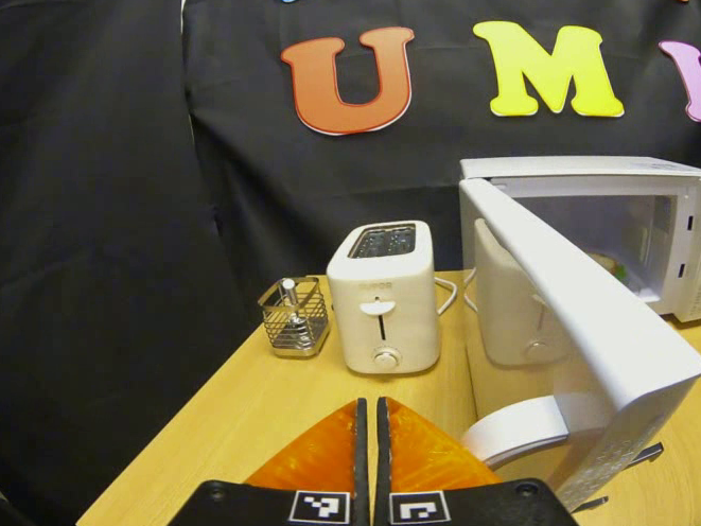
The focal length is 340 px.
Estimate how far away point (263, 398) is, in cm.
36.1
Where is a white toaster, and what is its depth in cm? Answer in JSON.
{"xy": [381, 267], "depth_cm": 34.3}
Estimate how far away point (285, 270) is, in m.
0.778
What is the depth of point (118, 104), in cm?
45.7
